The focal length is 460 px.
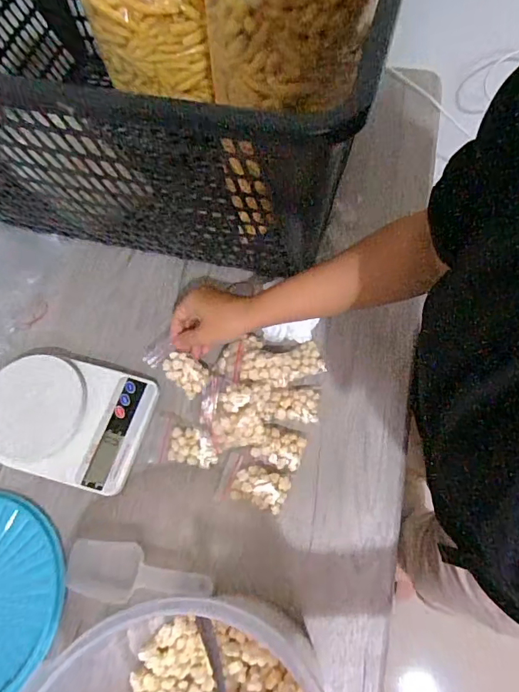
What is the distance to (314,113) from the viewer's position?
432mm

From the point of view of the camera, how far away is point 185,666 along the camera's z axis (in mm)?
444

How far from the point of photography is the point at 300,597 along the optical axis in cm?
46.2

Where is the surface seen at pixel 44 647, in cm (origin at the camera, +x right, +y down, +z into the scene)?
(-20.1, 28.6, 46.9)

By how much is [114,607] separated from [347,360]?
1.111 ft

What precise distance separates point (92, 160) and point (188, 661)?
54.9 cm

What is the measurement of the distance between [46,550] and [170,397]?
195mm

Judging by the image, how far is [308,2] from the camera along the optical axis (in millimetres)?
329

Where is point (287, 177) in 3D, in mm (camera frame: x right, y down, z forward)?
(32, -184, 496)

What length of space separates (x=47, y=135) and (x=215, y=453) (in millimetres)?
409

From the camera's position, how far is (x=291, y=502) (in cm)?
49.8

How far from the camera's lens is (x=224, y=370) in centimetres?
54.4

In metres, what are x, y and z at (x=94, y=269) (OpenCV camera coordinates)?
(-0.214, -0.102, 0.634)

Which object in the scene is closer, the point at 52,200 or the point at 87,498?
the point at 87,498

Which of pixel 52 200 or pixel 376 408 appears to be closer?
pixel 376 408

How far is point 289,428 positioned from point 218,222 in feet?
0.854

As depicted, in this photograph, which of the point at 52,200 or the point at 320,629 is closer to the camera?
the point at 320,629

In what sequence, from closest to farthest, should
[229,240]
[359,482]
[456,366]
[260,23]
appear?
[260,23] → [456,366] → [359,482] → [229,240]

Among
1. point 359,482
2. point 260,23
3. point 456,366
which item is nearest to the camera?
point 260,23

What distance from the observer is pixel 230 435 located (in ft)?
1.612

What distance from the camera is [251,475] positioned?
493 millimetres

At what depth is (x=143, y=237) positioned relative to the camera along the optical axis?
2.004 ft

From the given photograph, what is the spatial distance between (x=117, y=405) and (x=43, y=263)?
23.1 cm
